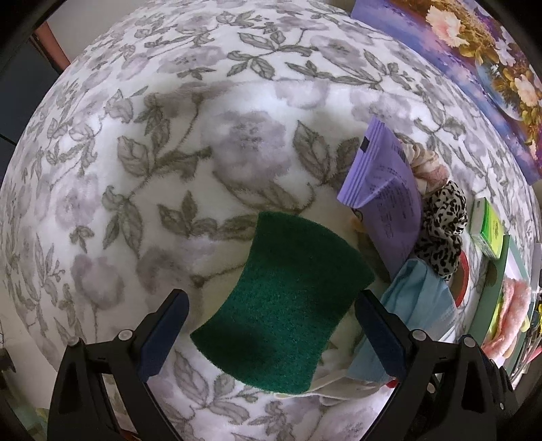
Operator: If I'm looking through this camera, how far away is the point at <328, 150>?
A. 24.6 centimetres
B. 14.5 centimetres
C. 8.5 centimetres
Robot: B
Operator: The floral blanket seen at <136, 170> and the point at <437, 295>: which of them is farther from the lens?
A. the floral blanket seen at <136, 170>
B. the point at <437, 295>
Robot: A
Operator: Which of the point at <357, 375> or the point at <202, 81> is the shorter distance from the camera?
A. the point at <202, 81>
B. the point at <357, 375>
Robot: B
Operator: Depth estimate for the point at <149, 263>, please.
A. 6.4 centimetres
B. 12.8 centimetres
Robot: B
